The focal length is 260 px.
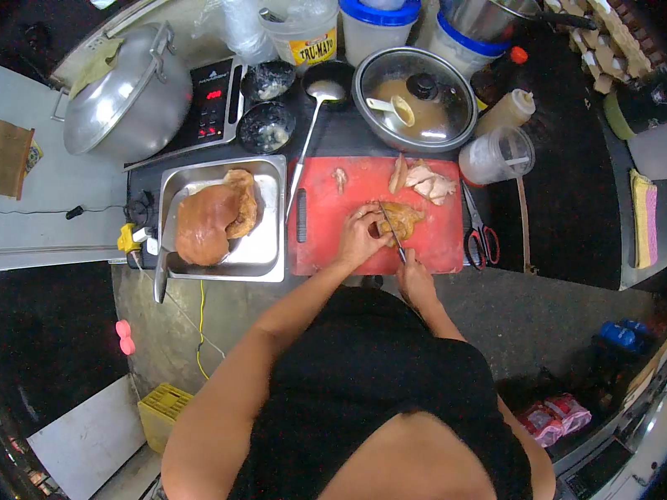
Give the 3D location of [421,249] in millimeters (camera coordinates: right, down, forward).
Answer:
(194, -3, 542)

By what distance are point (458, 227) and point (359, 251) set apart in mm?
258

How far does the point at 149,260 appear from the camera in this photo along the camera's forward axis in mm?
561

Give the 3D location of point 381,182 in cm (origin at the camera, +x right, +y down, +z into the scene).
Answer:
(10.5, -14.9, 54.4)

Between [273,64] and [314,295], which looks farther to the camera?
[273,64]

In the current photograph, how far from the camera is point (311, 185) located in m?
0.55

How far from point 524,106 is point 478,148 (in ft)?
0.46

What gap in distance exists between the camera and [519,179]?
1.460 feet

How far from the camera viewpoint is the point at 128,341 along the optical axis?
1.38 m

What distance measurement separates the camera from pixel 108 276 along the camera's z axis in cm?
136.6

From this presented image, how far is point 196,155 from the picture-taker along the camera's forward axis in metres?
0.52

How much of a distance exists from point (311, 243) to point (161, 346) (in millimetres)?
1580

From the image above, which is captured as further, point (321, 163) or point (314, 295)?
point (321, 163)

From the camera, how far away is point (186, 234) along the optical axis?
18.77 inches

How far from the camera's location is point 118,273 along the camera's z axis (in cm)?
138.8

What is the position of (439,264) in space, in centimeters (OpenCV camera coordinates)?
(23.9, 3.2, 54.2)

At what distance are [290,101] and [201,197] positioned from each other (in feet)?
0.93

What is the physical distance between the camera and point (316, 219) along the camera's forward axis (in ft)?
1.80

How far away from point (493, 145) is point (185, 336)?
5.728 feet

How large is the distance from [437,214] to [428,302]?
0.21m
